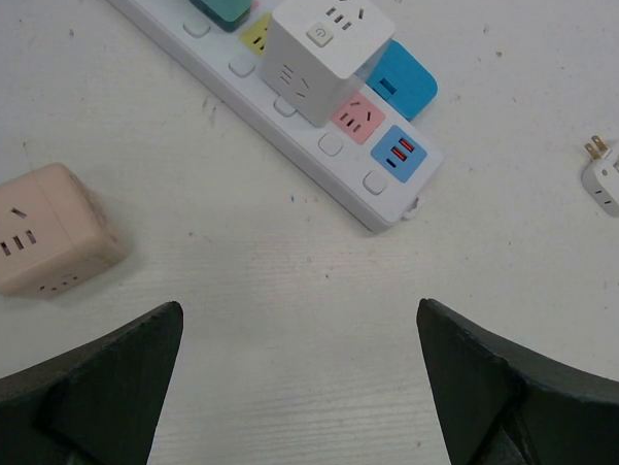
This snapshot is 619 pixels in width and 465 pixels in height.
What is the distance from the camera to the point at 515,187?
0.346 meters

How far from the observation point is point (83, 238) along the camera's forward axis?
21.6 cm

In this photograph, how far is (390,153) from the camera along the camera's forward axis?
0.293 meters

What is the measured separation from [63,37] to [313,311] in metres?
0.267

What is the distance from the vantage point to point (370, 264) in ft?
0.999

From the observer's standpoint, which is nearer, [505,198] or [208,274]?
[208,274]

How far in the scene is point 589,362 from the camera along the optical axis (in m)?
0.326

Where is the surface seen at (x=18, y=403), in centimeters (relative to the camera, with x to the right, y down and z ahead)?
(-4.9, 2.9, 6.8)

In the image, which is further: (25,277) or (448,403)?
(25,277)

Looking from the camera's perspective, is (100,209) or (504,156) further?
(504,156)

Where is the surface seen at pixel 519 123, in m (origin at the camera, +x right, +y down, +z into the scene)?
(0.193, -0.100, 0.361)

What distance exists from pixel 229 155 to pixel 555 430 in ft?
0.894

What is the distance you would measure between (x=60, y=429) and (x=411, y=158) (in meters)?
0.267

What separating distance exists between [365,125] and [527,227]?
17.2 cm

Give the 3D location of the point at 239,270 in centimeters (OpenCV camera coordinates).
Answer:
(-4.9, 2.7, 28.4)

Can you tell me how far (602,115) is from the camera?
38.3cm

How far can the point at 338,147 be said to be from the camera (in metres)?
0.285

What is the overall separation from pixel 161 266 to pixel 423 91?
243 mm

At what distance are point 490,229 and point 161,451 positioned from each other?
0.295 metres

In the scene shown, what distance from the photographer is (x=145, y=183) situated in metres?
0.284

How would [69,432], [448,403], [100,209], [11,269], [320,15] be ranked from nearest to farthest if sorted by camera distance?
[69,432]
[448,403]
[11,269]
[320,15]
[100,209]

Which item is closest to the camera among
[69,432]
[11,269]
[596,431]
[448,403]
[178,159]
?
[596,431]

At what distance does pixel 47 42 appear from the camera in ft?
0.953
